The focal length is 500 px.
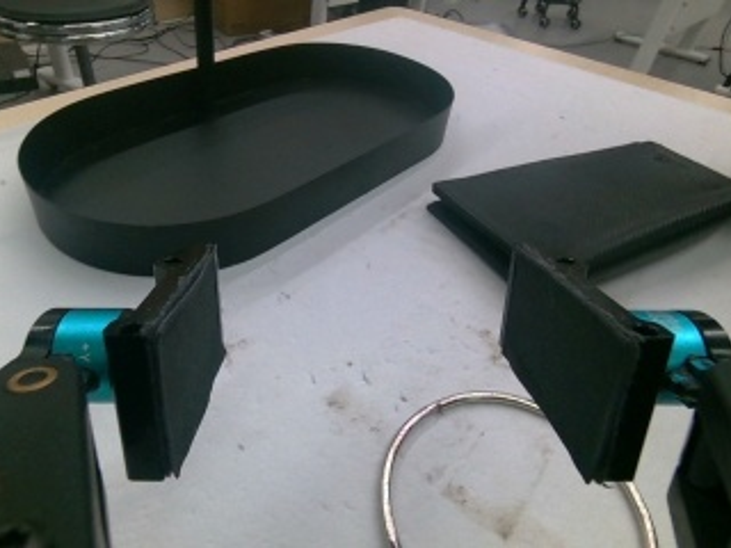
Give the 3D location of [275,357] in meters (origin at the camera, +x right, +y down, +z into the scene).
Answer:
(-0.037, 0.034, 0.200)

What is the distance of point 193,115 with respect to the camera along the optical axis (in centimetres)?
34.3

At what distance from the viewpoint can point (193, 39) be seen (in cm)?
231.0

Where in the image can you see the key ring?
(510,457)

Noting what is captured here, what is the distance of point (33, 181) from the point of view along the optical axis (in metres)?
0.244

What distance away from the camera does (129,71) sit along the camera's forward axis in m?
1.934

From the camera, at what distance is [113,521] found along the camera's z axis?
14.4 centimetres

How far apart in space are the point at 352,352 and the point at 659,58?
3215mm

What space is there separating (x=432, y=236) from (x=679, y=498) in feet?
0.678

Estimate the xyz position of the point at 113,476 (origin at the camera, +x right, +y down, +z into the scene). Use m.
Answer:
(-0.082, 0.066, 0.154)

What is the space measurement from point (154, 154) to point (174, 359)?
0.881 feet

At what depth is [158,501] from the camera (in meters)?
0.151

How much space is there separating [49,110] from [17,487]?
0.399 meters

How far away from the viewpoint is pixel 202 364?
92mm

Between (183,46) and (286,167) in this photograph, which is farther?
(183,46)

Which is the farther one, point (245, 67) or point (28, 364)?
point (245, 67)

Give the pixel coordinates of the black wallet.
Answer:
(601, 199)

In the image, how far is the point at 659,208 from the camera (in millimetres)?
295

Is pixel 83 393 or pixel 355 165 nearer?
pixel 83 393
